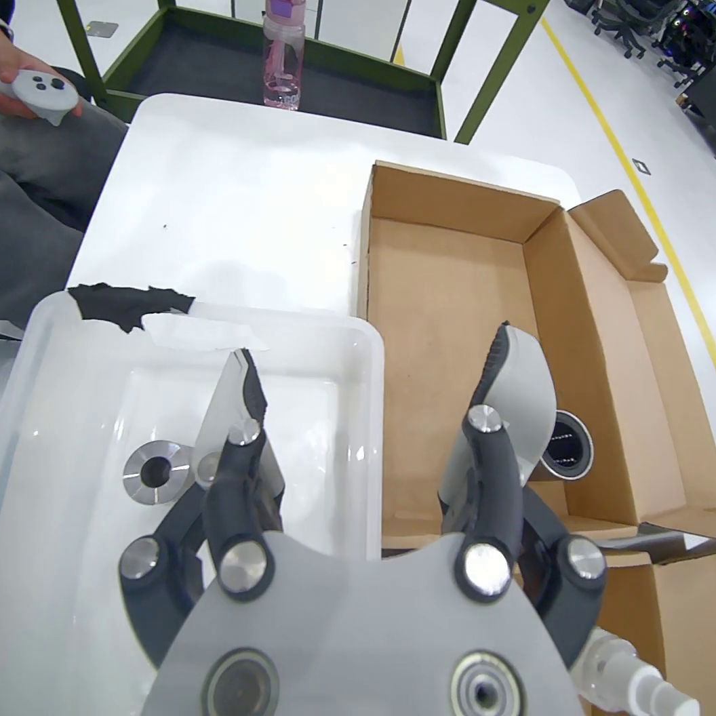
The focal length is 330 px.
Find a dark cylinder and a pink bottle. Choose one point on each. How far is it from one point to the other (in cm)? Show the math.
Dark cylinder: pixel (567, 449), depth ≈ 24.9 cm
Pink bottle: pixel (281, 53), depth ≈ 57.0 cm
Difference across the image ≈ 70.3 cm
Depth difference = 57.0 − 24.9 = 32.1 cm
Distance = √(difference across the image² + depth difference²) = √(70.3² + 32.1²) = 77.3 cm
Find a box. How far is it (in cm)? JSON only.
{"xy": [444, 284], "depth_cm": 35.5}
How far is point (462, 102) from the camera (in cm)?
163.7
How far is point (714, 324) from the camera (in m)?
1.48
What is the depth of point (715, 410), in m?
1.27
